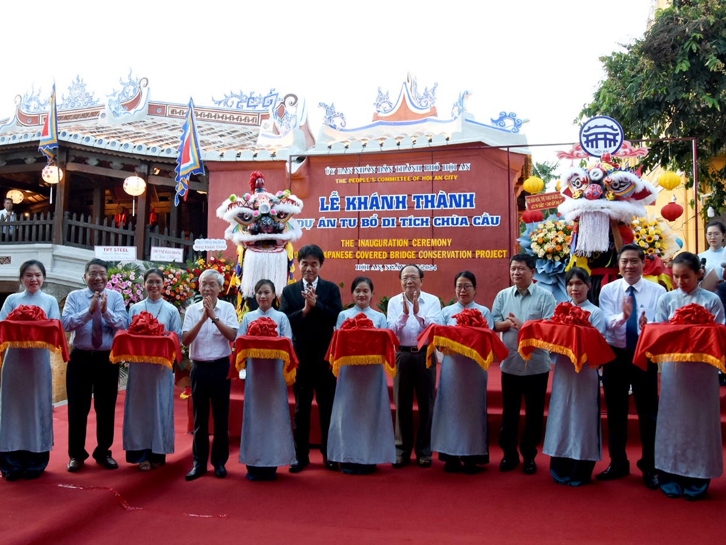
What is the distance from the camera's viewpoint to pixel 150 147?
36.1 ft

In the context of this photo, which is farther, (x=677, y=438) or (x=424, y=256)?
(x=424, y=256)

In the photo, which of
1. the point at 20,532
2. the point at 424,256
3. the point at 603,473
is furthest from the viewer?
the point at 424,256

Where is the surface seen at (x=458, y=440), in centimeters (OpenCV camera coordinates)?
(67, 119, 407)

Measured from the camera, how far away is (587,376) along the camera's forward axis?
152 inches

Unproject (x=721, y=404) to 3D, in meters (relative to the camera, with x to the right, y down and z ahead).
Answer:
(2.97, 1.10, 4.82)

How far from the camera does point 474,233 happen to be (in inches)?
325

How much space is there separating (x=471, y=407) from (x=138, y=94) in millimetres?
12826

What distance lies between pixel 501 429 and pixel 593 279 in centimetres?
242

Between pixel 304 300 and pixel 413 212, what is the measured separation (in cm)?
427

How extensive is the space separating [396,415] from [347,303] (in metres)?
3.79

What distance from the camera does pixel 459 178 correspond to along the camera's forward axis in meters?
8.36

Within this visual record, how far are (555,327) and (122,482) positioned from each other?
3.04 metres

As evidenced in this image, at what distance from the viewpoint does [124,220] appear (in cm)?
1264

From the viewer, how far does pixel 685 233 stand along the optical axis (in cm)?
1299

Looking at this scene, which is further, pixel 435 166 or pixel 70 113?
pixel 70 113

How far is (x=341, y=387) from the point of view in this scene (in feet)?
13.8

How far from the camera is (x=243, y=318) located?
4.26 metres

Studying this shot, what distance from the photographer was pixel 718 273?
17.9 feet

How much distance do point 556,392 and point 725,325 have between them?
3.58 feet

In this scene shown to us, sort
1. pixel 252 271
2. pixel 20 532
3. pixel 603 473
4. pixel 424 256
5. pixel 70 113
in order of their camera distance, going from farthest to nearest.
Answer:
1. pixel 70 113
2. pixel 424 256
3. pixel 252 271
4. pixel 603 473
5. pixel 20 532

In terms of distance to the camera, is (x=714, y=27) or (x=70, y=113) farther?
(x=70, y=113)

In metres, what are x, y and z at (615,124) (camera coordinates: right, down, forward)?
(2.73, -1.60, 6.29)
